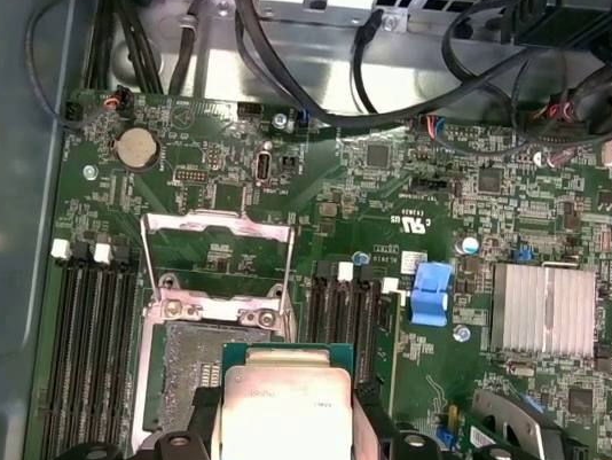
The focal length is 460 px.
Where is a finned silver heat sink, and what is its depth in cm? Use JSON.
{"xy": [542, 305], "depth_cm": 21.6}
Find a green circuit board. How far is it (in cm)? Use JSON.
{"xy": [240, 169], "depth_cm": 23.3}
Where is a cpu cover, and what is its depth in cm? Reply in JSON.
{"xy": [219, 220], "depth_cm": 22.8}
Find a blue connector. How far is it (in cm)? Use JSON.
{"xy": [431, 289], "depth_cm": 22.5}
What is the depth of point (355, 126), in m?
0.23
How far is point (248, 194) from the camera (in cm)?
23.2
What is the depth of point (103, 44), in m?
0.25
